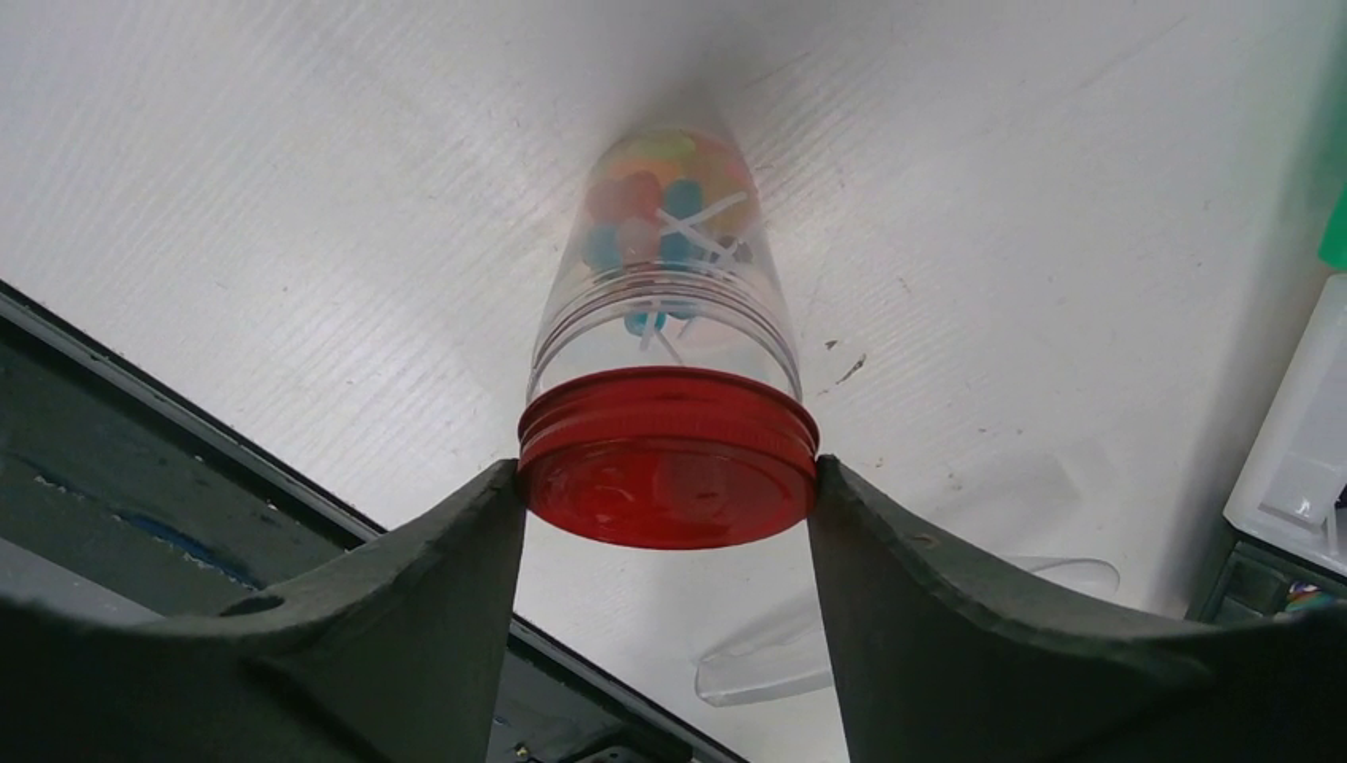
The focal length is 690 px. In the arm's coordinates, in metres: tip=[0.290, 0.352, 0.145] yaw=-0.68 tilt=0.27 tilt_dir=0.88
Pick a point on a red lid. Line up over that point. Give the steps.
Red lid: pixel (666, 452)
Going straight down, the gripper lands at: (669, 469)
Gap right in the picture ≈ 0.000 m
Gap up in the picture ≈ 0.019 m
Picture right, in the arm's axes = (cos(yaw), sin(yaw)) = (cos(-0.68), sin(-0.68)) = (0.778, -0.629)
Picture up, in the arm's axes = (-sin(yaw), cos(yaw)) = (0.629, 0.778)
Move = gap right × picture right + gap up × picture up = 0.000 × (0.778, -0.629) + 0.019 × (0.629, 0.778) = (0.012, 0.015) m
Target = tip + move = (0.290, 0.352) + (0.012, 0.015) = (0.302, 0.367) m
Length of the move = √(0.012² + 0.015²) = 0.019 m
Lined up before moving (within 0.02 m)? 0.019 < 0.02, so yes
